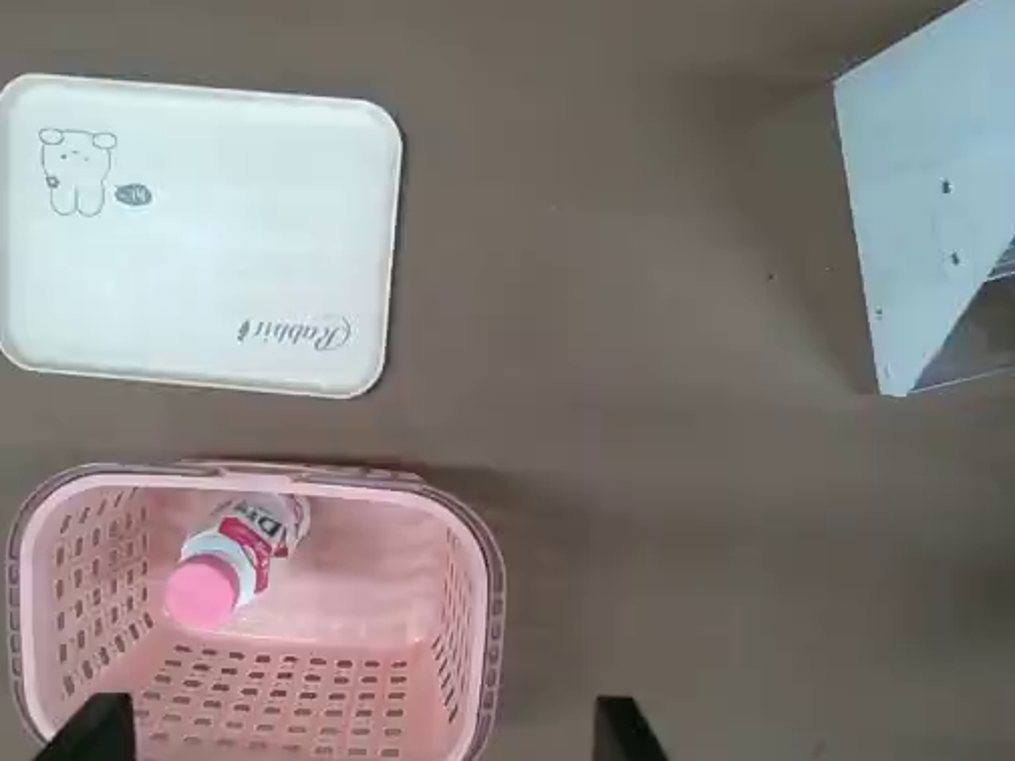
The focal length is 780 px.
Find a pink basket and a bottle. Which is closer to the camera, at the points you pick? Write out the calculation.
Pink basket: pixel (351, 679), depth ≈ 61.5 cm
Bottle: pixel (230, 558), depth ≈ 45.3 cm
Comparison: 45.3 < 61.5
Closer to the camera: bottle
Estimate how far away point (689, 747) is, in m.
0.66
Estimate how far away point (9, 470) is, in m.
0.64
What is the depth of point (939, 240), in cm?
48.6
